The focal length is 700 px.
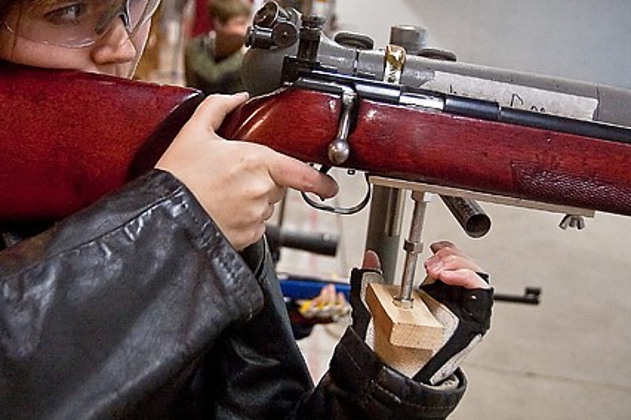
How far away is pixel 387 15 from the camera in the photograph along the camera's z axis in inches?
160

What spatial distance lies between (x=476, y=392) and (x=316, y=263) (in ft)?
3.64

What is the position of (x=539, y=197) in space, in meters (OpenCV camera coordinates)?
(0.24, -0.01, 0.75)

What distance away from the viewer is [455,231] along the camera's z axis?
2314 millimetres

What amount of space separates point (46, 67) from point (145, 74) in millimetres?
5903

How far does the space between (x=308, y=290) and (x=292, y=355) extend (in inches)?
40.8

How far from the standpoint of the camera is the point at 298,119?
2.35 feet

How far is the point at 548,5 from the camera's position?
141 cm

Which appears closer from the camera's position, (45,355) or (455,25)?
(45,355)

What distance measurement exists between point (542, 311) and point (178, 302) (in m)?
2.23

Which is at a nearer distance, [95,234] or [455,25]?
[95,234]

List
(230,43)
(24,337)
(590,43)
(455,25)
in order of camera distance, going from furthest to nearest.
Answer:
(230,43) > (455,25) > (590,43) > (24,337)

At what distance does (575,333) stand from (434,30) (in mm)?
1507

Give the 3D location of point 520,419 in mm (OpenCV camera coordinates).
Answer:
(550, 563, 1941)

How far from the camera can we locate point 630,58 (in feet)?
3.80

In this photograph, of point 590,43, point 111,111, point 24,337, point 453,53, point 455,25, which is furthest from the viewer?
point 455,25

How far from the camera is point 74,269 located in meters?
0.50

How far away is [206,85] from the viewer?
2842mm

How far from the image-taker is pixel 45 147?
26.5 inches

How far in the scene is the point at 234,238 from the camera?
57cm

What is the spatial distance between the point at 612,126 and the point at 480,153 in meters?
0.13

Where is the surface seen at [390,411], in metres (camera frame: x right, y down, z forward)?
(0.07, 0.18, 0.64)

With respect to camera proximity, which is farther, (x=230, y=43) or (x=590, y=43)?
(x=230, y=43)
